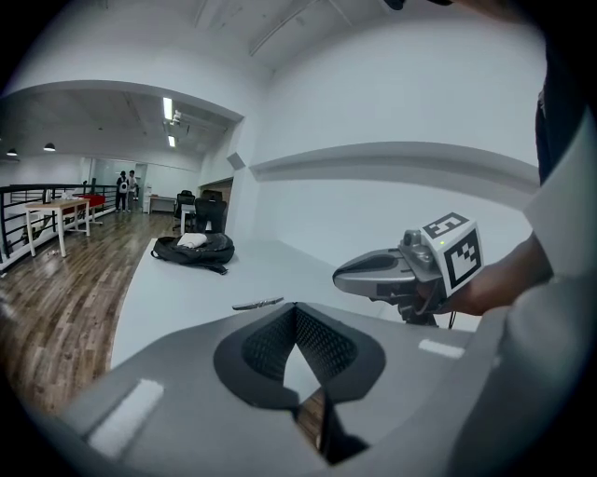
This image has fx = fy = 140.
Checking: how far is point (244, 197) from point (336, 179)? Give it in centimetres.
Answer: approx 116.0 cm
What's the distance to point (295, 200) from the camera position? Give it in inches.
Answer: Roughly 48.0 in from the viewpoint.
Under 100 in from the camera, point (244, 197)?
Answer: Yes.
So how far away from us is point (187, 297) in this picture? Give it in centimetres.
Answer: It's about 34.3 cm away.
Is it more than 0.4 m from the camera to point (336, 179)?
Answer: Yes.
